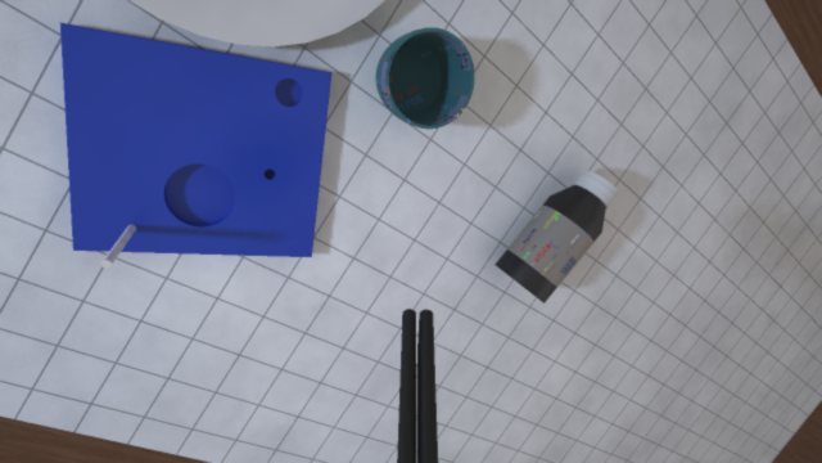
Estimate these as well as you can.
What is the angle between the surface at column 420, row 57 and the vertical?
90°
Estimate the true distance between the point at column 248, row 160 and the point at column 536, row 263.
20.0 cm
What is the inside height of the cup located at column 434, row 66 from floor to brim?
3.5 cm
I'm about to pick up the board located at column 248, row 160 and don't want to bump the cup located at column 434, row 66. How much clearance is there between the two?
2.6 cm
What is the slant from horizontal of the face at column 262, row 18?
11°
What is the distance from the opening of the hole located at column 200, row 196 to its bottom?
0.7 cm
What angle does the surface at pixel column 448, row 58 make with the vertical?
8°
